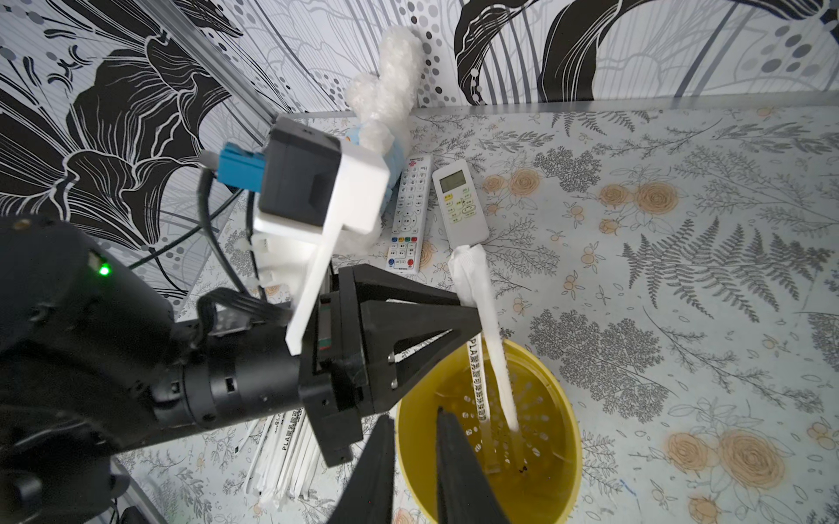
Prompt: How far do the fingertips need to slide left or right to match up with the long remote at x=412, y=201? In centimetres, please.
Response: For the long remote at x=412, y=201: 0.9 centimetres left.

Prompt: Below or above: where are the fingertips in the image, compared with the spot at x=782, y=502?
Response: The fingertips appear above the spot at x=782, y=502 in the image.

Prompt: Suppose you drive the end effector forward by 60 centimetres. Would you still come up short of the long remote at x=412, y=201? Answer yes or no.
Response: no

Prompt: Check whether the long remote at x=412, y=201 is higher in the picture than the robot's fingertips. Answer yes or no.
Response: Yes.

